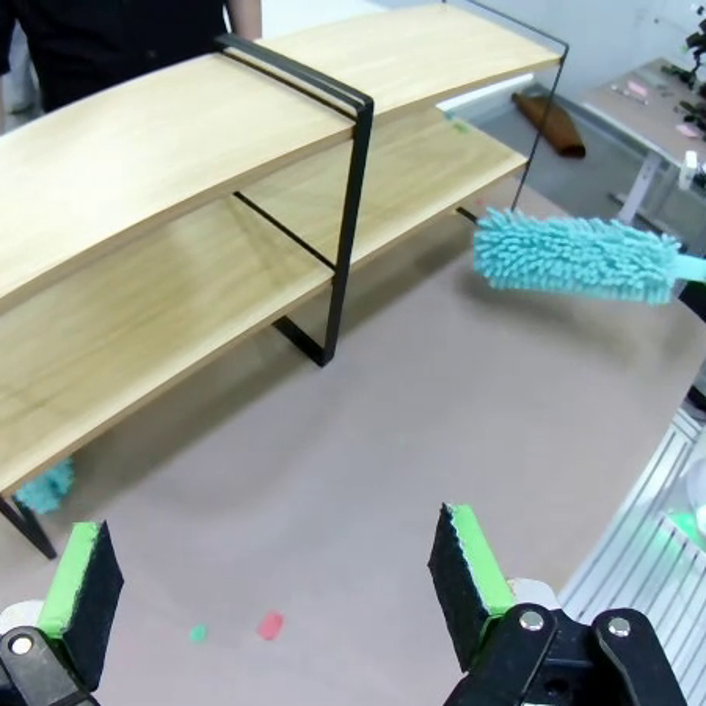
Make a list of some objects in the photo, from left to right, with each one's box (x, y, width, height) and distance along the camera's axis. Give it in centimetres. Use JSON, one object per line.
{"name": "teal microfiber duster", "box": [16, 458, 58, 57], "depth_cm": 57.2}
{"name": "pink paper scrap", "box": [257, 612, 27, 30], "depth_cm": 53.7}
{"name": "brown leather pouch", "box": [511, 93, 74, 65], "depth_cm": 258.5}

